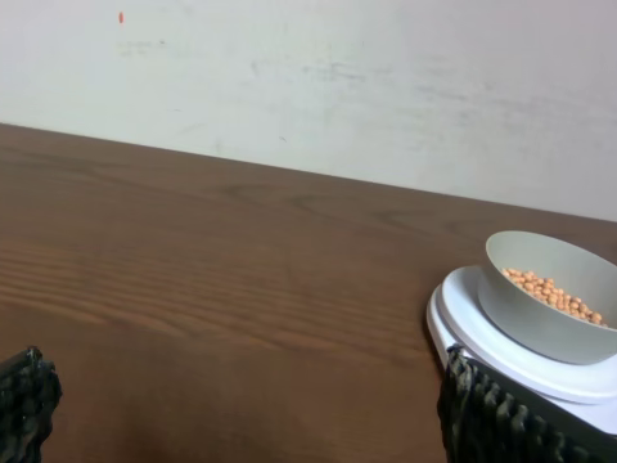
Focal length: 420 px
- How far laterally do the gripper fingers have to travel to be aligned with the white scale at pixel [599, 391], in cm?
- Right 23.9 centimeters
- How far past the fingertips, in the pointing direction, is the bowl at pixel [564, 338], in cm?
- Around 14.4 centimeters
- how much further forward from the gripper tips to the white scale
[cm]
- Around 13.7 centimeters
- What lateral offset separates the bowl from the gripper's fingertips, in cm?
- Right 20.7 centimeters
- Based on the wrist camera, what up or down move of the end effector aligns it with the white scale, in cm?
- Down 15.2 centimeters
